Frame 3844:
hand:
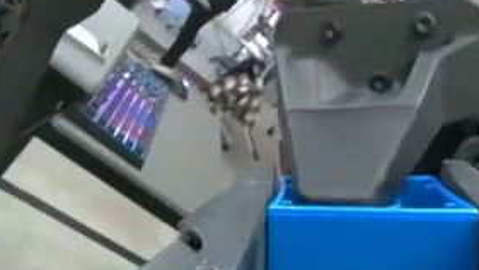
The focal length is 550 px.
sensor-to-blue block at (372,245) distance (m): 0.08
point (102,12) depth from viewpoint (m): 1.22
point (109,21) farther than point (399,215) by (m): 1.13
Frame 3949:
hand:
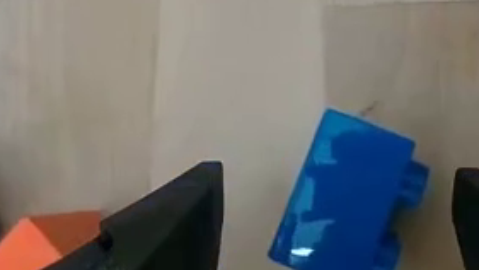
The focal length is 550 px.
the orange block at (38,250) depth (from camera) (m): 0.12
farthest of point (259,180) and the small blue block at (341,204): point (259,180)
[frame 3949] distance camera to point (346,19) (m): 0.14
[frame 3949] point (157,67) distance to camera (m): 0.15
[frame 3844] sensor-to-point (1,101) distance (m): 0.42
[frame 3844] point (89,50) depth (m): 1.01
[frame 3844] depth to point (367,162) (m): 0.10
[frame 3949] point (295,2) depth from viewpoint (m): 0.14
